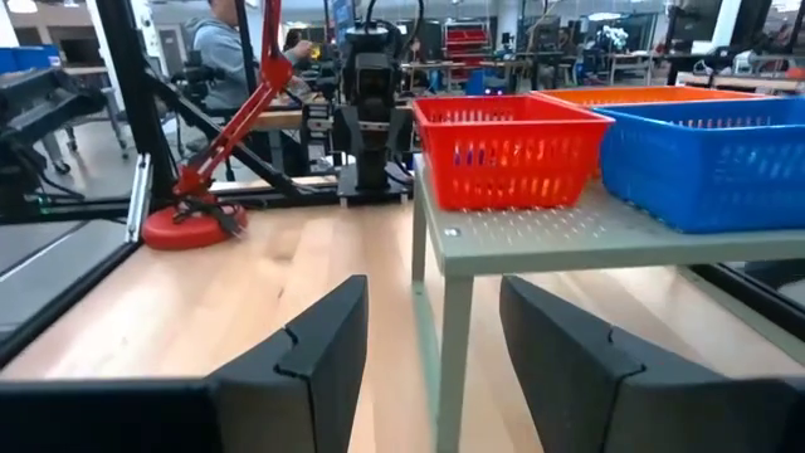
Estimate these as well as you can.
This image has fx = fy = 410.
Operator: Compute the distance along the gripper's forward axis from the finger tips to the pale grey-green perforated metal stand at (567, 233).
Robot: 11.4 cm
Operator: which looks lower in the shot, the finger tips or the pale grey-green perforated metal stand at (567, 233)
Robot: The finger tips
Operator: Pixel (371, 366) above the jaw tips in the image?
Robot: No
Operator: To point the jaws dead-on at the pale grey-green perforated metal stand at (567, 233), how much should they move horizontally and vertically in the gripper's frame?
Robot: Right by 8.2 cm and down by 2.7 cm
